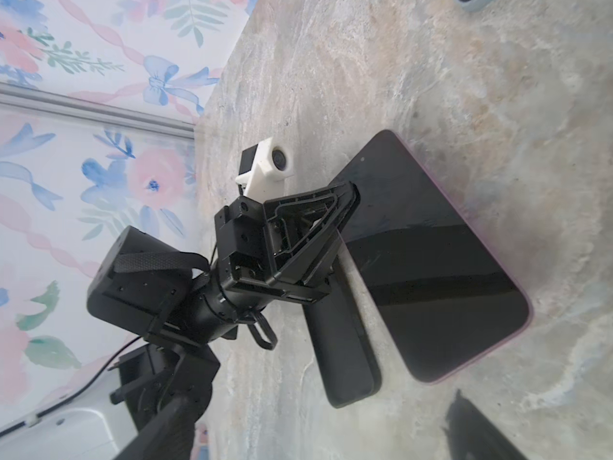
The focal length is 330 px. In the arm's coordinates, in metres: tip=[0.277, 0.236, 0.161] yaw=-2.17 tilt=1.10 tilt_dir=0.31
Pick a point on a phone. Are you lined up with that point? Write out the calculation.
Phone: at (432, 267)
Spot straight below the gripper: (543, 348)
Gap right in the image ≈ -0.040 m
Gap up in the image ≈ 0.041 m
Image right, in the arm's axes = (cos(yaw), sin(yaw)) = (cos(-2.17), sin(-2.17)) = (-0.564, -0.826)
Image up, in the arm's axes = (-sin(yaw), cos(yaw)) = (0.826, -0.564)
Move = gap right × image right + gap up × image up = -0.040 × (-0.564, -0.826) + 0.041 × (0.826, -0.564) = (0.056, 0.010) m
Target = tip + move = (0.277, 0.236) + (0.056, 0.010) = (0.333, 0.246) m
Length of the move = √(0.056² + 0.010²) = 0.057 m
Lined up (within 0.02 m)? 0.057 ≥ 0.02, so no
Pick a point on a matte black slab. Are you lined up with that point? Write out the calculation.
Matte black slab: at (344, 342)
Spot straight below the gripper: (543, 348)
Gap right in the image ≈ -0.166 m
Gap up in the image ≈ -0.024 m
Image right, in the arm's axes = (cos(yaw), sin(yaw)) = (cos(-2.17), sin(-2.17)) = (-0.564, -0.826)
Image up, in the arm's axes = (-sin(yaw), cos(yaw)) = (0.826, -0.564)
Move = gap right × image right + gap up × image up = -0.166 × (-0.564, -0.826) + (-0.024) × (0.826, -0.564) = (0.074, 0.151) m
Target = tip + move = (0.277, 0.236) + (0.074, 0.151) = (0.351, 0.387) m
Length of the move = √(0.074² + 0.151²) = 0.168 m
Lined up (within 0.02 m)? 0.168 ≥ 0.02, so no
